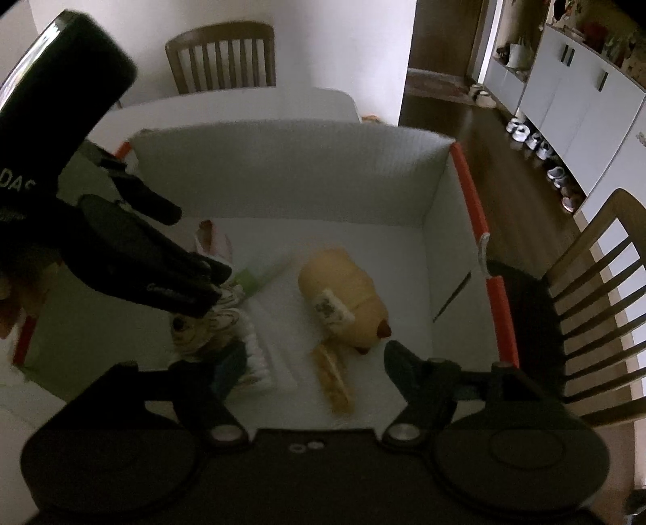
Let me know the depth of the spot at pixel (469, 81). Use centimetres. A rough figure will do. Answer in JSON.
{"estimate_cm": 211}
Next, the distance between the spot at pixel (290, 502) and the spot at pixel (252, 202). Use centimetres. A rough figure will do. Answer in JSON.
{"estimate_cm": 26}
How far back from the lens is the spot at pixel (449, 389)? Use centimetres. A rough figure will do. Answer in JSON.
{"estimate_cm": 8}
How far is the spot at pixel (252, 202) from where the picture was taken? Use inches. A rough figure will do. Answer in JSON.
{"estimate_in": 11}
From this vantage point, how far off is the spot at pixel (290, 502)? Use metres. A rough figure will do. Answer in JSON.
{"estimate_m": 0.04}
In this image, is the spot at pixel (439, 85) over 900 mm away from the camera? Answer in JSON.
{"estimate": true}
